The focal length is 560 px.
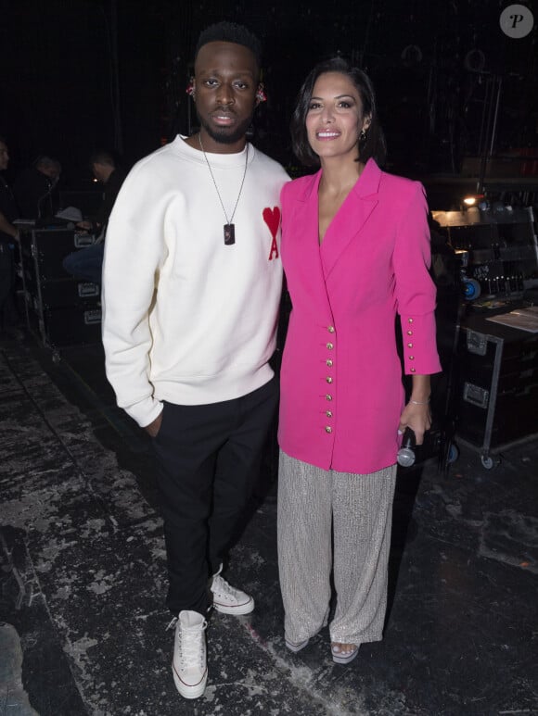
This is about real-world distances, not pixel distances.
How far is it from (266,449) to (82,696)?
5.40 ft

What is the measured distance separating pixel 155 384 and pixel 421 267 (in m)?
0.92

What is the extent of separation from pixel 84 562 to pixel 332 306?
174cm

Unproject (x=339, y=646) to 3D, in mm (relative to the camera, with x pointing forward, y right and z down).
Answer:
(2039, 255, 1052)

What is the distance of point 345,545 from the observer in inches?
75.1

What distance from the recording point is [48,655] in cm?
208

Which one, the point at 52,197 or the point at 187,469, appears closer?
the point at 187,469

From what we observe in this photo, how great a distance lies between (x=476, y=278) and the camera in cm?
400

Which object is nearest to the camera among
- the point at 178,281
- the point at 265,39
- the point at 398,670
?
the point at 178,281

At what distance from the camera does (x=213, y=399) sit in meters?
1.84

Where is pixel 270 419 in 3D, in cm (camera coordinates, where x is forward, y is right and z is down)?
(204, 1, 22)

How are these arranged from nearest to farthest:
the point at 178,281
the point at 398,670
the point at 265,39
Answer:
the point at 178,281 < the point at 398,670 < the point at 265,39

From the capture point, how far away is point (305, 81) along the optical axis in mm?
1780

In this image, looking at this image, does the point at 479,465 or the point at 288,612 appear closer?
the point at 288,612

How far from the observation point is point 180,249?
5.42 ft

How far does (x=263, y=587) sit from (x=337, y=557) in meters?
0.63

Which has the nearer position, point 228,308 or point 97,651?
point 228,308

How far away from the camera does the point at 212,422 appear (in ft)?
6.10

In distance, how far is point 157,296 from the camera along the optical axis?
1795 millimetres

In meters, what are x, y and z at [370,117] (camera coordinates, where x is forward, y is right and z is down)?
(1.73, 0.31, -0.75)

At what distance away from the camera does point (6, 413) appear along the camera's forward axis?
408 cm

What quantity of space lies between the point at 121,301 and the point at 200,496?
72 centimetres

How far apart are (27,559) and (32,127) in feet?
23.7
